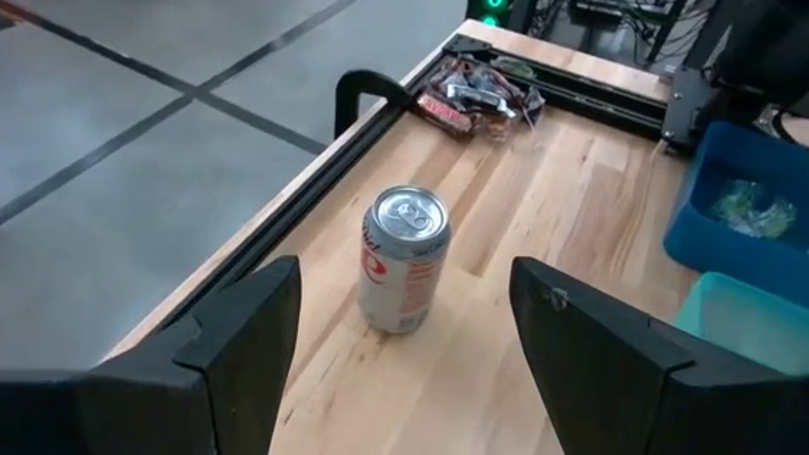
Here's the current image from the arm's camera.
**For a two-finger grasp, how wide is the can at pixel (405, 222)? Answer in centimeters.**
roughly 6.0 cm

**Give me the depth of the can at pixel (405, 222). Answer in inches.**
roughly 12.9 in

